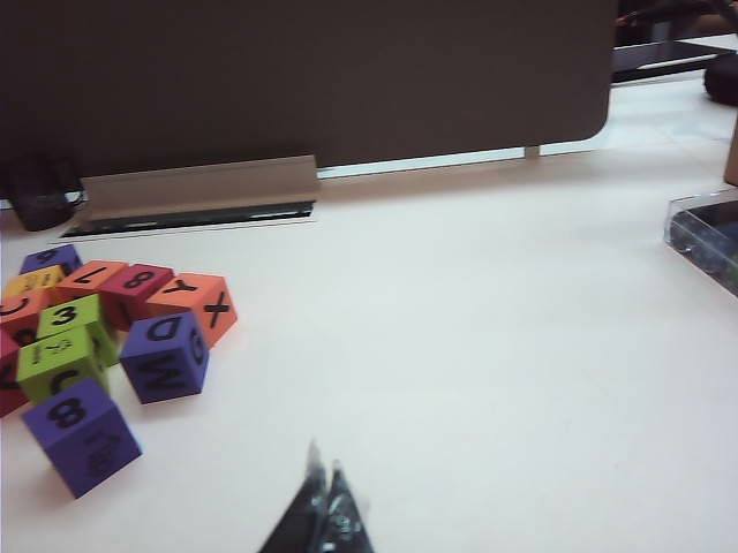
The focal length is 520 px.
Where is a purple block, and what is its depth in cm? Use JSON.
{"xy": [81, 429], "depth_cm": 34.7}
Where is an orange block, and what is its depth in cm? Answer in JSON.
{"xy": [203, 294], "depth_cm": 47.1}
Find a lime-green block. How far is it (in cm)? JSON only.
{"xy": [60, 360], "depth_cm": 41.6}
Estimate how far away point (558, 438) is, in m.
0.349
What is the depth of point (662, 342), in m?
0.413
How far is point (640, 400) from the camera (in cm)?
36.8
